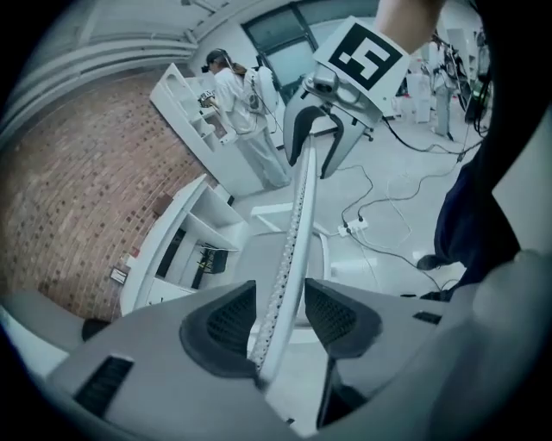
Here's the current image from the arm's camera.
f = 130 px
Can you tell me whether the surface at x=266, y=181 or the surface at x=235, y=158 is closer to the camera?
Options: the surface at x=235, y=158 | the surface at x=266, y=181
the surface at x=235, y=158
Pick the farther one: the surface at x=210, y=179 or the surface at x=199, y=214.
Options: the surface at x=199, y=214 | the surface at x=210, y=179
the surface at x=210, y=179
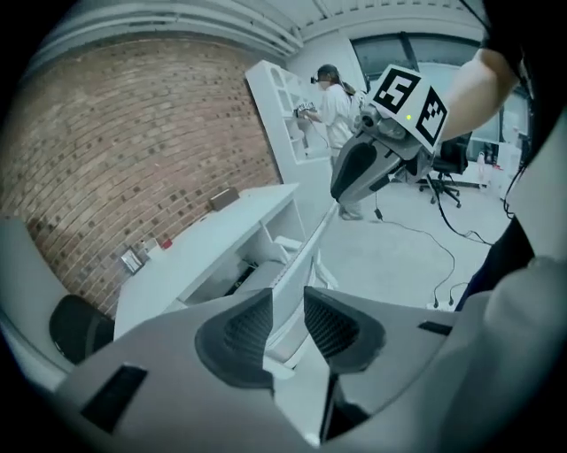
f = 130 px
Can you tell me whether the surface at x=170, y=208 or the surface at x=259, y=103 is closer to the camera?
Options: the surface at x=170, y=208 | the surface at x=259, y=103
the surface at x=170, y=208
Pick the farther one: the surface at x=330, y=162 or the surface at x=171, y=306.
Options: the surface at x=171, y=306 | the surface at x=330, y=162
the surface at x=330, y=162
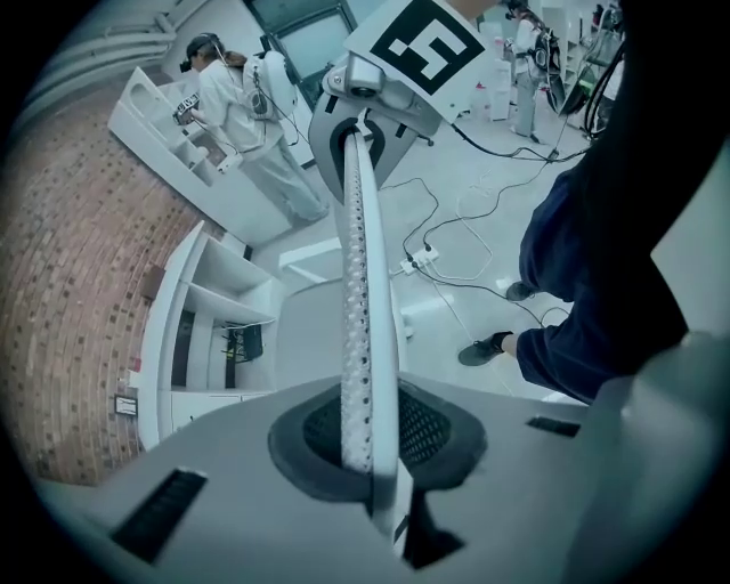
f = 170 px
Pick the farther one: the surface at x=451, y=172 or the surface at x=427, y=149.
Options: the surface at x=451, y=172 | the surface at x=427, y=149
the surface at x=427, y=149
